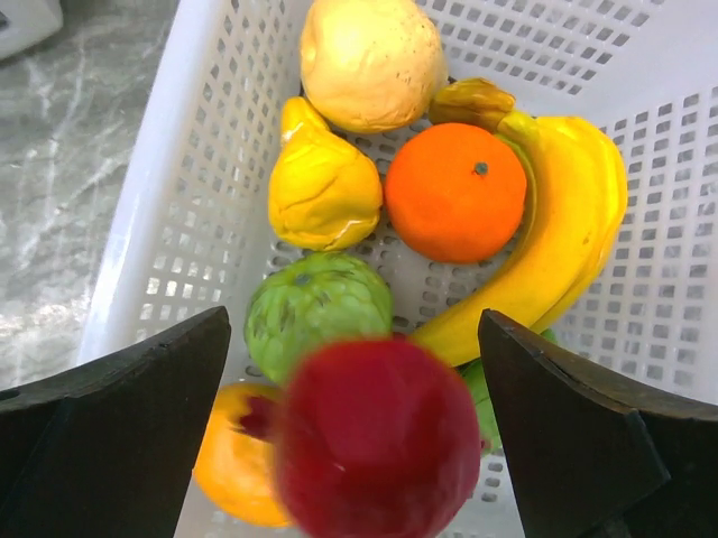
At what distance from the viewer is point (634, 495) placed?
0.210 feet

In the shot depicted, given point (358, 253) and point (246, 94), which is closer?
point (246, 94)

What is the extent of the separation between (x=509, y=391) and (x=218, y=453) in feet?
0.46

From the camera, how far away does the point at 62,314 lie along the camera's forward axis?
9.86 inches

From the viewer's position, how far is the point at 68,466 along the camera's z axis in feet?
0.24

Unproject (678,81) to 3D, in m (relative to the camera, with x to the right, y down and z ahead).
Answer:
(0.164, -0.098, 0.231)

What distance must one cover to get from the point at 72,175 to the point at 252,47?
137 millimetres

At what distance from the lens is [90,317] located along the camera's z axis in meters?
0.16

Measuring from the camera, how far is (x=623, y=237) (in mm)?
254

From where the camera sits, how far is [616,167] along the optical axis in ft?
0.74

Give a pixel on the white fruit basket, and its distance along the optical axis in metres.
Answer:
[157,191], 0.166 metres

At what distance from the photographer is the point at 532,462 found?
0.338 ft

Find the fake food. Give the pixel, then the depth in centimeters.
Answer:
[320,185], 21.3 centimeters

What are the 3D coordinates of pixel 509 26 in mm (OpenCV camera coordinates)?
(81, -137, 250)

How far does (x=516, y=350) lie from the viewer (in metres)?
0.11

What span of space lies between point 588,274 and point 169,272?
7.70 inches

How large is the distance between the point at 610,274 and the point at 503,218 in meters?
0.09

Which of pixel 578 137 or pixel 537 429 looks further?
pixel 578 137

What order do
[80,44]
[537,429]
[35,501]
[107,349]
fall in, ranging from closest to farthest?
[35,501]
[537,429]
[107,349]
[80,44]
